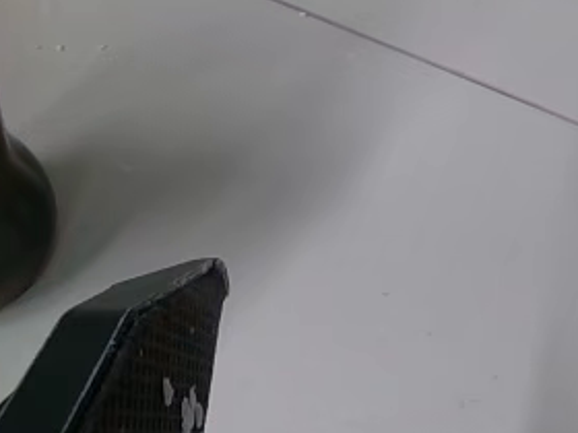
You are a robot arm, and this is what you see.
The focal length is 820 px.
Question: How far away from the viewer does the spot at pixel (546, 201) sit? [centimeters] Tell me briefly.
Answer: From the lens, the spot at pixel (546, 201) is about 26.8 centimeters away.

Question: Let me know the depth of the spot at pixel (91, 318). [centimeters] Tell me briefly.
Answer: From where the picture was taken, the spot at pixel (91, 318) is about 7.8 centimeters away.

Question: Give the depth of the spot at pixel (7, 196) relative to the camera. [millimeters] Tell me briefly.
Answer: The distance between the lens and the spot at pixel (7, 196) is 225 millimeters.

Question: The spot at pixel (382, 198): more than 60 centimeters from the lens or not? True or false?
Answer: false

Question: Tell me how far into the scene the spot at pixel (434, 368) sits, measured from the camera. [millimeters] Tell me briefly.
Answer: Relative to the camera, the spot at pixel (434, 368) sits at a depth of 236 millimeters.

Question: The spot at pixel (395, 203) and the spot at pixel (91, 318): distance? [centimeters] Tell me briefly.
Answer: The distance from the spot at pixel (395, 203) to the spot at pixel (91, 318) is 19.6 centimeters.

